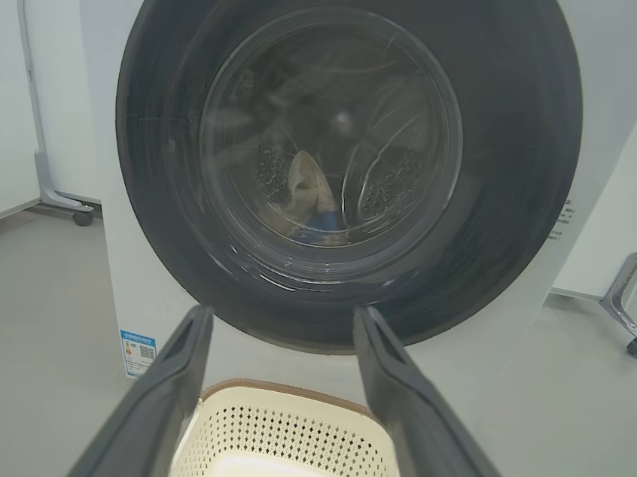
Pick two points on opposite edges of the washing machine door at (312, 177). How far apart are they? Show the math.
Actual size ≈ 47.3 cm
Edges: (123, 177), (572, 177)
Size in the image = 572 − 123 = 449 px
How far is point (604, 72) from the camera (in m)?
0.322
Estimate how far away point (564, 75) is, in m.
0.298
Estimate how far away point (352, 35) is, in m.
0.381
